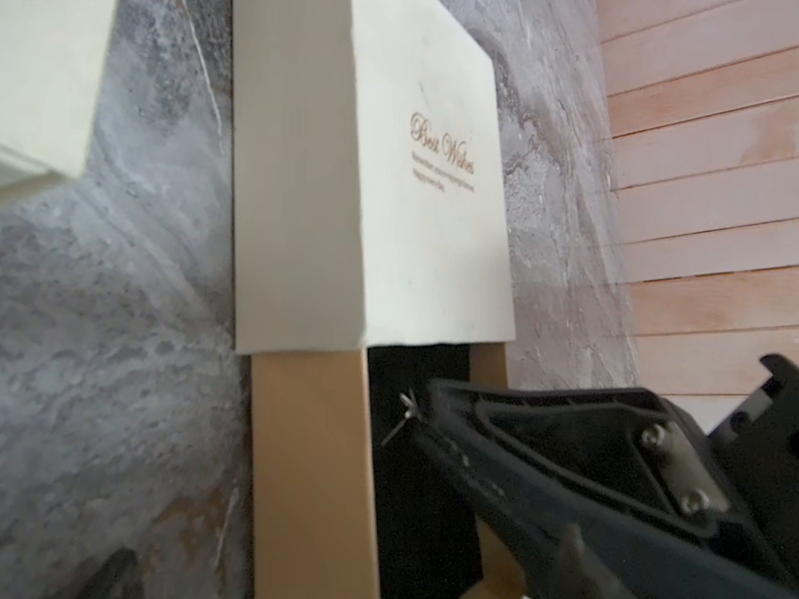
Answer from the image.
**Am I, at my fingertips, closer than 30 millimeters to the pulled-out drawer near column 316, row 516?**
Yes

